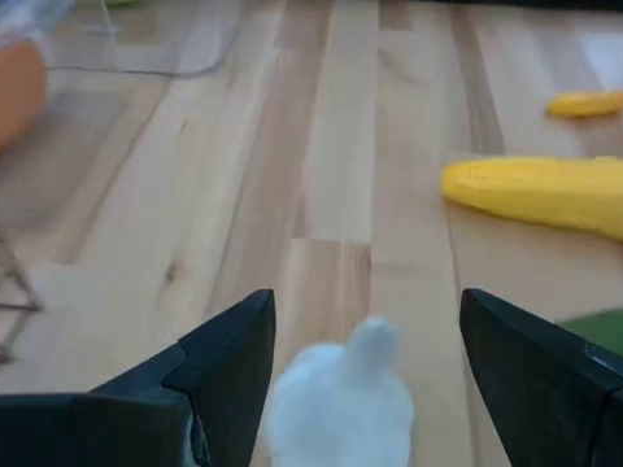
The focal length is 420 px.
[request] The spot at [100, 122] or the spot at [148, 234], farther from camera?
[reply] spot at [100, 122]
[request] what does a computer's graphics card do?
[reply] it handles the work of drawing images and video so they can be shown on a screen.
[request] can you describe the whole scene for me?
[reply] a dark gripper is reaching over a light wooden tabletop with a white, garlic-like bulb between its jaws. there are yellow objects on the right along with a bit of something green, and a clear plastic container sits at the upper left. part of an orange-brown rounded thing shows at the left edge.
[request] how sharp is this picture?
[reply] it's pretty soft and blurry, so fine details are hard to make out.
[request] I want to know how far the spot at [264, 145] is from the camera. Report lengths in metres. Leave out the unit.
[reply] 0.280
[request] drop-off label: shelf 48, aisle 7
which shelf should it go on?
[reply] shelf 48
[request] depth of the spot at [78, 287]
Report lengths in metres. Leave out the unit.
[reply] 0.217
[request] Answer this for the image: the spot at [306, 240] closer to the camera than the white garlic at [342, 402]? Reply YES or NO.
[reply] NO
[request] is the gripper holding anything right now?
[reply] it doesn't look like it's gripping anything yet, but there's a white bulb-shaped object between its open jaws.
